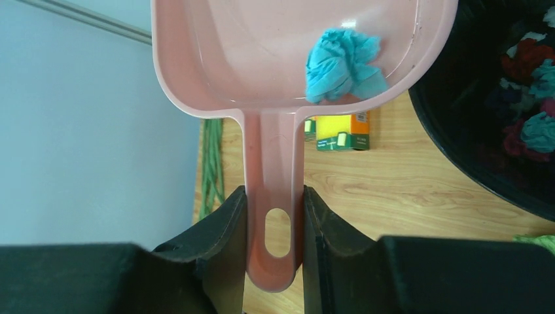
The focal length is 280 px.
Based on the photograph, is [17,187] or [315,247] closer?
[315,247]

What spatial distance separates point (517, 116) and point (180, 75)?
31.7 cm

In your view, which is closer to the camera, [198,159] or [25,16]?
[25,16]

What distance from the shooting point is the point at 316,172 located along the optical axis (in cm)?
58.9

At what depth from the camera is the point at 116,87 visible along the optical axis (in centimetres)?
79.6

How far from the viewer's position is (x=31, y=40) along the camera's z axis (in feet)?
2.19

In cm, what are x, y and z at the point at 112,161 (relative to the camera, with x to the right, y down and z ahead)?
(-46.7, 1.7, 80.5)

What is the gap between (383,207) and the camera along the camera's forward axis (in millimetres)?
485

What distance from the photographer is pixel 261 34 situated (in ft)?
0.47

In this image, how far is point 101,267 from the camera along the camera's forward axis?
0.106 ft

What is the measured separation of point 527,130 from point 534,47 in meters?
0.09

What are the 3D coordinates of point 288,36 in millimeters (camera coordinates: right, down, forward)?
(7, -59, 138)

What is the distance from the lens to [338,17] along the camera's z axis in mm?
129

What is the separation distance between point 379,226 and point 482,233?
0.482 feet

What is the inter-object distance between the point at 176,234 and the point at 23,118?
20.92 inches

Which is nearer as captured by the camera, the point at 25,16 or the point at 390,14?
the point at 390,14

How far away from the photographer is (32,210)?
0.69m

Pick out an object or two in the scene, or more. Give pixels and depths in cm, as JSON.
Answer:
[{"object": "black bin", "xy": [497, 163], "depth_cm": 26.4}, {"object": "pink dustpan", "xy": [275, 59], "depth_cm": 14.0}]
